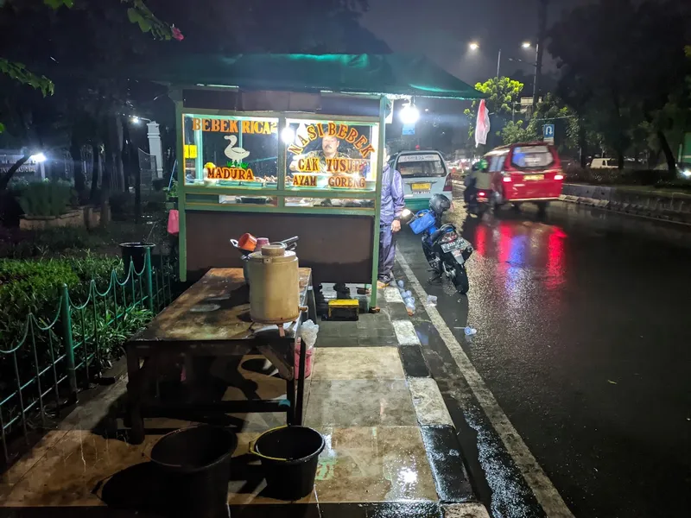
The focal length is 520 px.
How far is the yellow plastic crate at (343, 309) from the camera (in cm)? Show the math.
Edges: (327, 309), (359, 309)
Real size ≈ 39.4 cm
Apparent size = 359 - 327 = 32 px
Distance = focal length × real size / apparent size = 520 × 39.4 / 32 = 640.2 cm
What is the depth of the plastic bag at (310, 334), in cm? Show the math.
Edges: (312, 320), (306, 348)
Real size ≈ 23.8 cm
Apparent size = √((312 - 306)² + (348 - 320)²) = 29 px
Distance = focal length × real size / apparent size = 520 × 23.8 / 29 = 426.8 cm
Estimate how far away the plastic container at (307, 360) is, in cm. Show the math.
Edges: (296, 338), (296, 379)
Real size ≈ 37.2 cm
Apparent size = 379 - 338 = 41 px
Distance = focal length × real size / apparent size = 520 × 37.2 / 41 = 471.8 cm
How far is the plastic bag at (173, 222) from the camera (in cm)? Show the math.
Edges: (173, 209), (173, 235)
Real size ≈ 33.2 cm
Apparent size = 235 - 209 = 26 px
Distance = focal length × real size / apparent size = 520 × 33.2 / 26 = 664.0 cm
